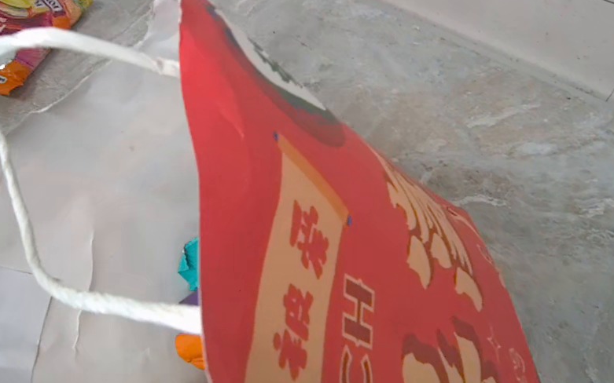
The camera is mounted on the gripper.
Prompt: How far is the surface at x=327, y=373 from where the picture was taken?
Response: Maybe 4.2 in.

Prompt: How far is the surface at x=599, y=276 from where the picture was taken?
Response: Maybe 17.1 in.

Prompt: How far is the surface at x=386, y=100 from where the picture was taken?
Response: Maybe 20.6 in.

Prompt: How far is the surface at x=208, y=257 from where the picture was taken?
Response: Maybe 3.5 in.

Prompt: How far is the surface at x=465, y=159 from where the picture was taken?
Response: Maybe 19.2 in.

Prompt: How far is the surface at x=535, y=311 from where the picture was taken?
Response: Maybe 16.3 in.

